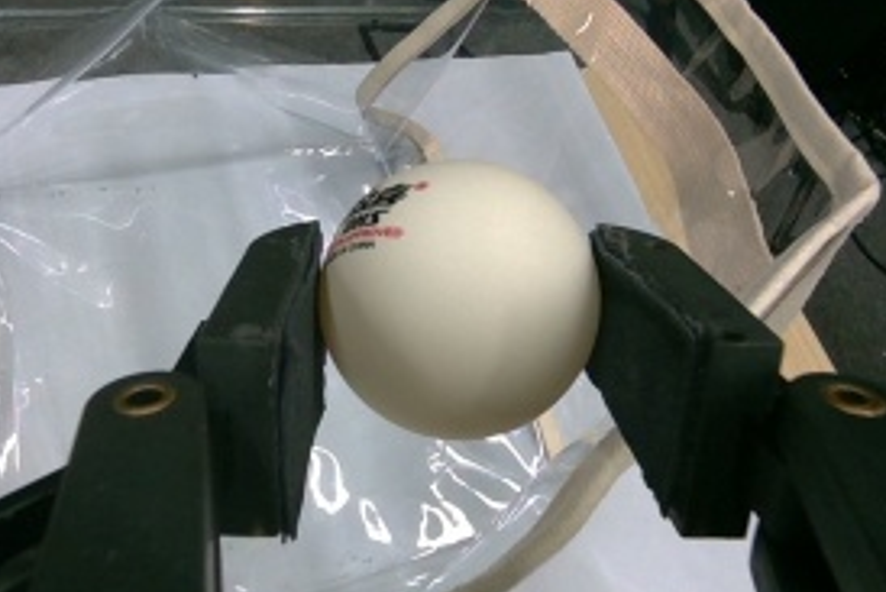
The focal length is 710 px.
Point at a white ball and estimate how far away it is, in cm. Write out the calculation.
Location: (460, 292)
Opposite edges: (321, 300), (596, 300)
Size in the image = 596 − 321 = 275 px
Real size ≈ 3.6 cm
Distance from the camera = focal length × real size ÷ size in the image = 710 × 3.6 ÷ 275 = 9.3 cm
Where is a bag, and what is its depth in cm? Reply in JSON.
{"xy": [160, 111], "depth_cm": 35.8}
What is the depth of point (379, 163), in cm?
38.4
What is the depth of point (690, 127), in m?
0.263
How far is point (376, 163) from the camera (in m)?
0.383
